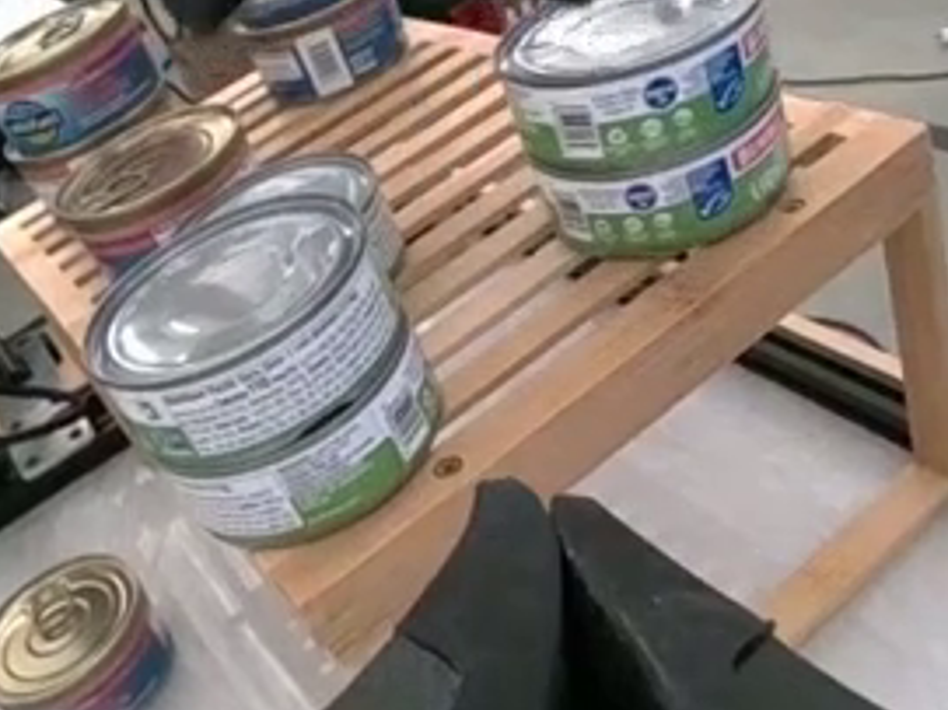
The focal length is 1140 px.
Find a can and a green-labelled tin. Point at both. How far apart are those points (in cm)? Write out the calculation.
Can: at (638, 64), depth ≈ 33.2 cm
Green-labelled tin: at (652, 215), depth ≈ 35.6 cm
Offset in the image plane ≈ 4.2 cm
Depth offset = 35.6 - 33.2 = 2.4 cm
Distance = √(offset in the image plane² + depth offset²) = √(4.2² + 2.4²) = 4.8 cm
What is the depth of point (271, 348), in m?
0.291
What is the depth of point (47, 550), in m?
0.655
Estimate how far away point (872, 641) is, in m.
0.423
